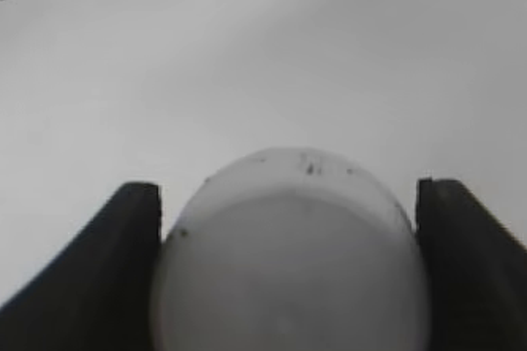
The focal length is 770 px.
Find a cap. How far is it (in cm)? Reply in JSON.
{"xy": [291, 317], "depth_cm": 10.6}
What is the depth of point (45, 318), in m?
0.081
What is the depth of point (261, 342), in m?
0.107
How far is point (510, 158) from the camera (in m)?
0.325
